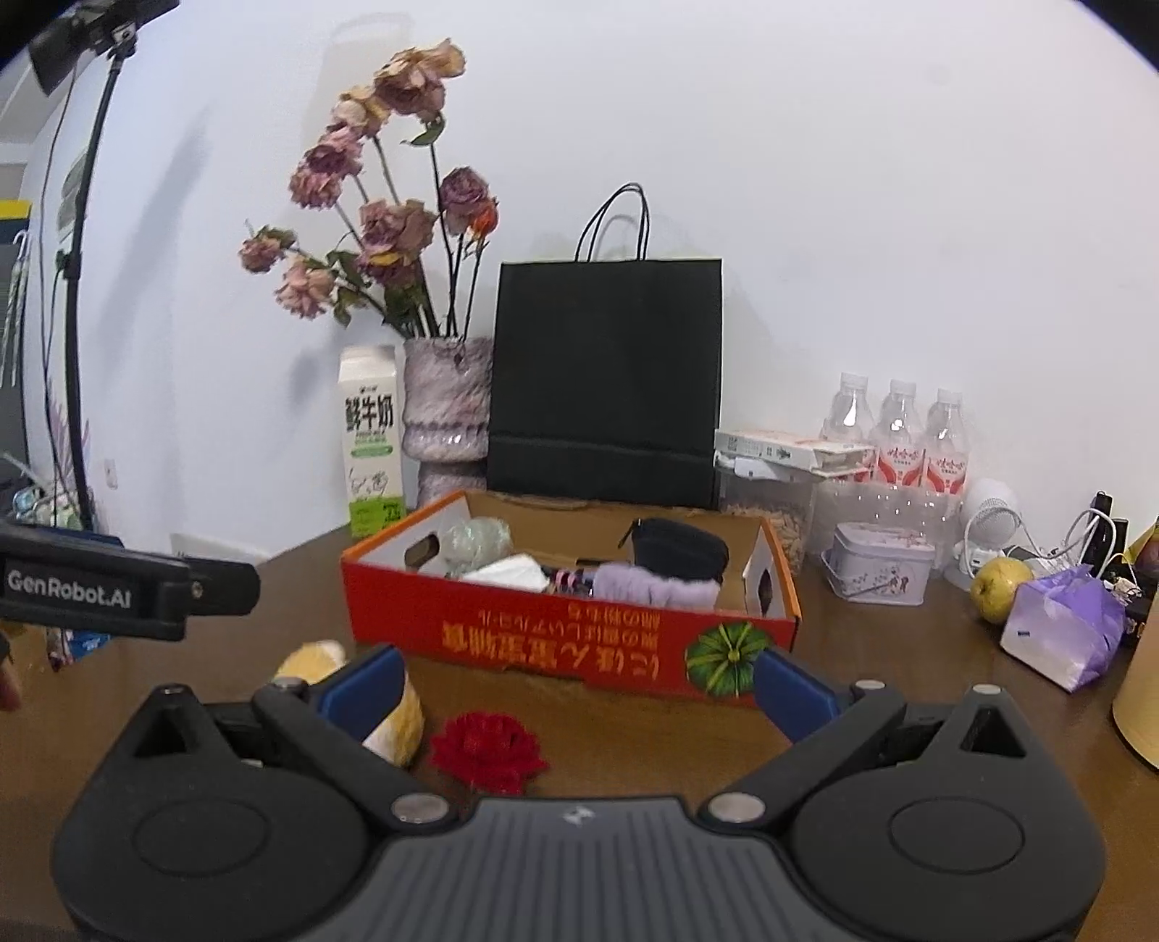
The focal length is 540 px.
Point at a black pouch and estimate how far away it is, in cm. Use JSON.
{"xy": [666, 548], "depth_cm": 37.4}
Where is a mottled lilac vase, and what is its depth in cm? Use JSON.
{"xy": [448, 374], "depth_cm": 59.1}
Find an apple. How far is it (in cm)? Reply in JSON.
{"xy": [996, 583], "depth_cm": 41.2}
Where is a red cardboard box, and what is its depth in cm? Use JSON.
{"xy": [404, 600], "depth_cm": 37.3}
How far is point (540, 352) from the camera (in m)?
0.566
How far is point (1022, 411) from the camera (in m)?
0.495
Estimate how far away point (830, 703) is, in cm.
9.4
